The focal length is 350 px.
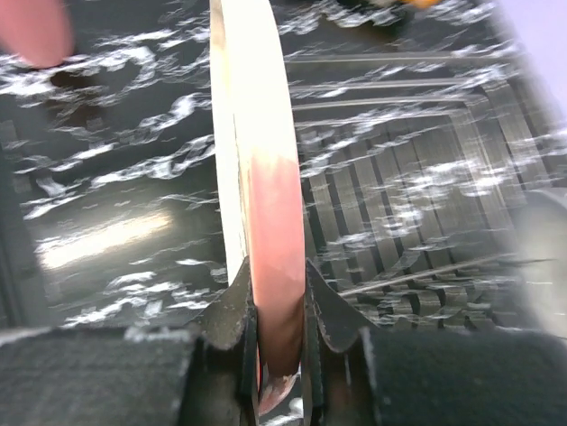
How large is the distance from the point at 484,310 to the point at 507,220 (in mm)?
131

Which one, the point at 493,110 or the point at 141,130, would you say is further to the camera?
the point at 493,110

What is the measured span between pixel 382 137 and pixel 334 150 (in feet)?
0.237

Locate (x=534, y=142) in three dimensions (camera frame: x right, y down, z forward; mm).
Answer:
(377, -106, 521)

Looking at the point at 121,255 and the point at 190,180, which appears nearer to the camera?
the point at 121,255

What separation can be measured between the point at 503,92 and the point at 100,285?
604 mm

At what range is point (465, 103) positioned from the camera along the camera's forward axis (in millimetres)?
509

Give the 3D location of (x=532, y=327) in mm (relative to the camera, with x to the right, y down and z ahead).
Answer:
(274, 126, 380)

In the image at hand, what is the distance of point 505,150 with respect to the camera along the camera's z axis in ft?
1.648

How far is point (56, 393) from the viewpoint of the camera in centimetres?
3.0

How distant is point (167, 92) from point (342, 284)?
296 mm

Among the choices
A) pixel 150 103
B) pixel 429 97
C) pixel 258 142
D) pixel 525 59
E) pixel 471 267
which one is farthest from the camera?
pixel 525 59

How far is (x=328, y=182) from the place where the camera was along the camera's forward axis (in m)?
0.422

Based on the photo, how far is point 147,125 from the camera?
1.280 ft

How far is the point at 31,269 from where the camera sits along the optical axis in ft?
1.073

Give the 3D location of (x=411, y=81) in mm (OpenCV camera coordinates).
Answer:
(180, -185, 496)

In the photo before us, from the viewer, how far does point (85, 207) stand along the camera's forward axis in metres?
0.352

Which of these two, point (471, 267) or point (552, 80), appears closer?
point (471, 267)

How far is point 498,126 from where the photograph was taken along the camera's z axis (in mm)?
512

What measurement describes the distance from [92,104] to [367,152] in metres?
0.322

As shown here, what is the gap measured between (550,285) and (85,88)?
530 mm

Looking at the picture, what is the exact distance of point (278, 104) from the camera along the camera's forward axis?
0.289 ft

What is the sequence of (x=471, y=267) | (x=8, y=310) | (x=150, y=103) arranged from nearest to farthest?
(x=8, y=310)
(x=150, y=103)
(x=471, y=267)
